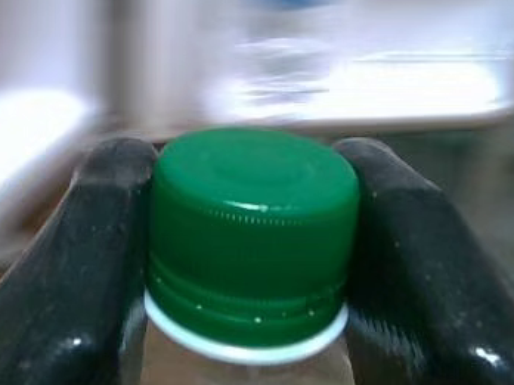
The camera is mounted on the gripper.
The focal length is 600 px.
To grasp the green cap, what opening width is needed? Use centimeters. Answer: Close to 2.5 cm.
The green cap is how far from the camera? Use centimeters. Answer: About 6.9 cm from the camera.
